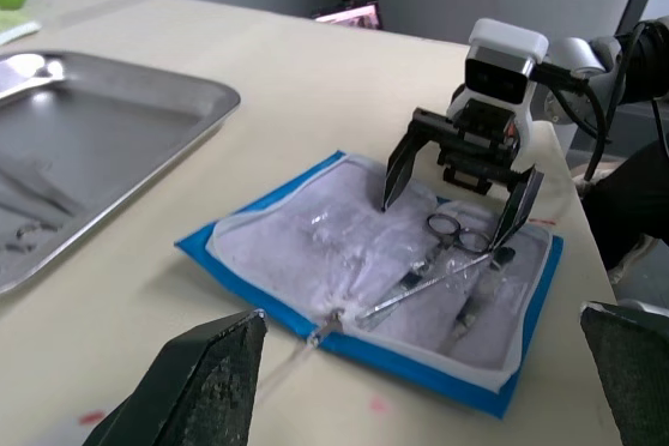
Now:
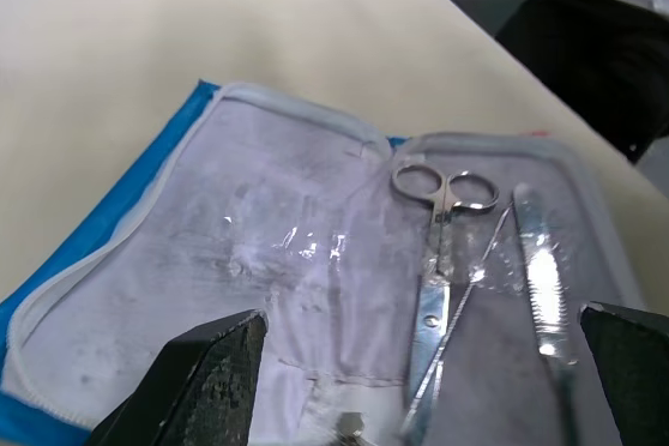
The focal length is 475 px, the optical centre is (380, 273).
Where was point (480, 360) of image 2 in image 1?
[420, 312]
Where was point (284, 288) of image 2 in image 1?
[334, 251]
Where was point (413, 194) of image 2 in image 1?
[436, 230]
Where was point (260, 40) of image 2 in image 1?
[391, 128]
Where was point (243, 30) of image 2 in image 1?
[383, 120]
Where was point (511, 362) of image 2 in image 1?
[436, 318]
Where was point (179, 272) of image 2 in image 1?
[288, 232]
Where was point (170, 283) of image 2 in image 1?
[282, 235]
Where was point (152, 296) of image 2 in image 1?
[272, 238]
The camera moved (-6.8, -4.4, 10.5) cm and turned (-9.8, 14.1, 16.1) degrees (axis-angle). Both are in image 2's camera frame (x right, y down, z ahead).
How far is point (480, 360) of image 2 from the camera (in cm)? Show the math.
Same point in image 1: (420, 312)
Lens distortion: small
Without the rotation = (420, 312) rotated by (9.8, -14.1, -16.1) degrees = (301, 235)
Disparity in x = 301 - 480 = -179 px
Pixels from centre = 301 - 380 = -79 px
Depth = (focal length * move right - pixels from centre * move ahead) / disparity = (475 * (-6.8) - (-79) * 10.5) / (-179) = (-3230 - (-829.5)) / (-179) = -2400.5 / (-179) = 13.4 cm
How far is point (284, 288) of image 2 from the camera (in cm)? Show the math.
Same point in image 1: (334, 251)
Lens distortion: small
Without the rotation = (334, 251) rotated by (9.8, -14.1, -16.1) degrees = (193, 197)
Disparity in x = 193 - 284 = -91 px
Pixels from centre = 193 - 380 = -187 px
Depth = (focal length * move right - pixels from centre * move ahead) / disparity = (475 * (-6.8) - (-187) * 10.5) / (-91) = (-3230 - (-1963.5)) / (-91) = -1266.5 / (-91) = 13.9 cm
